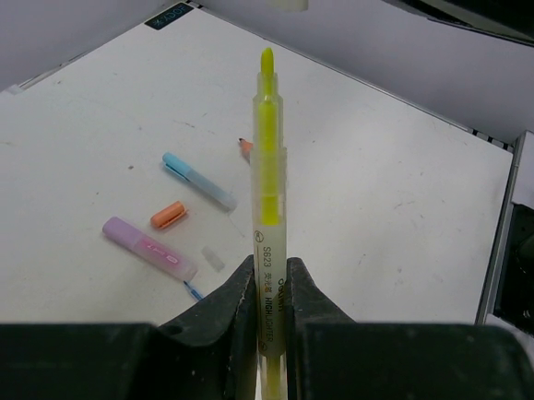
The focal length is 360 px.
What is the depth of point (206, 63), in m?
0.62
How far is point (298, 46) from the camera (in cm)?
72.5
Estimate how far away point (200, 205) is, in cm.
46.7
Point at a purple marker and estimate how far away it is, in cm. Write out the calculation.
Location: (117, 230)
Endpoints: (105, 223), (193, 275)
Size in pixels = √((193 - 105)² + (275 - 223)²) = 102 px
Actual size ≈ 12.0 cm
Distance from the camera = focal length · actual size / size in pixels = 360 · 12.0 / 102 = 42.4 cm
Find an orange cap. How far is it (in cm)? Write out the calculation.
Location: (175, 211)
Endpoints: (152, 225), (184, 206)
Size in pixels = √((184 - 152)² + (225 - 206)²) = 37 px
Actual size ≈ 4.3 cm
Distance from the camera = focal length · actual size / size in pixels = 360 · 4.3 / 37 = 41.8 cm
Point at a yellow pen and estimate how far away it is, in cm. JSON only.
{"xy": [267, 154], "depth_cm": 9.1}
